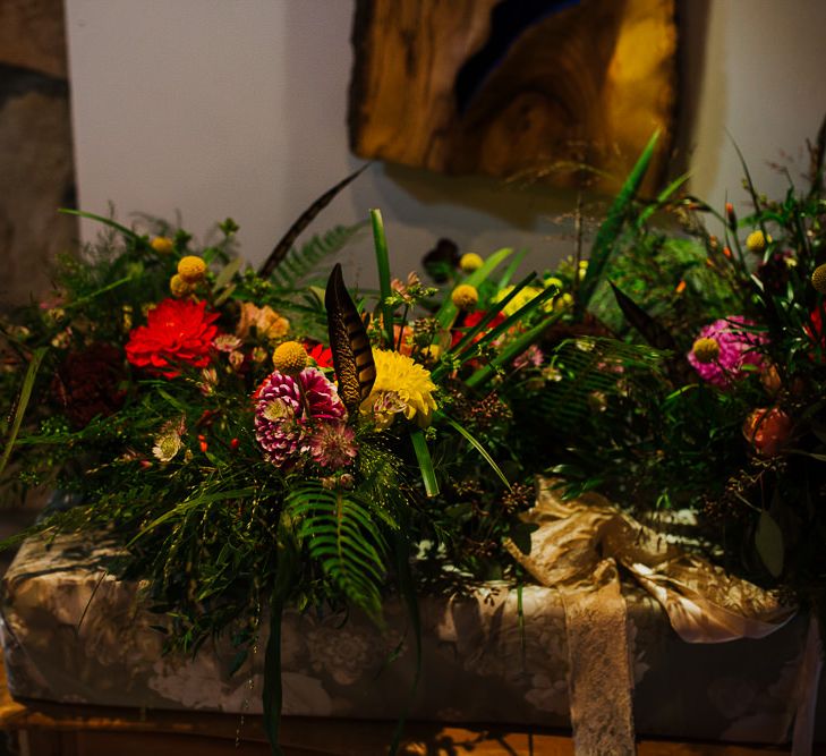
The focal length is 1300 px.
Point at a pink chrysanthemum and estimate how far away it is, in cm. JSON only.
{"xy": [292, 412], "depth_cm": 108.1}
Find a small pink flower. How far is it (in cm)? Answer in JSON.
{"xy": [730, 350], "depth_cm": 124.2}
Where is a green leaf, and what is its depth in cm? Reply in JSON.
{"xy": [614, 227], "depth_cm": 139.1}
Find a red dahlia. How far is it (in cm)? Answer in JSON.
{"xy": [173, 338], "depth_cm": 120.9}
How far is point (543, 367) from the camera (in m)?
1.267
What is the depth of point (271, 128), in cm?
183.9
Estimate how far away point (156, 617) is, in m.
1.181
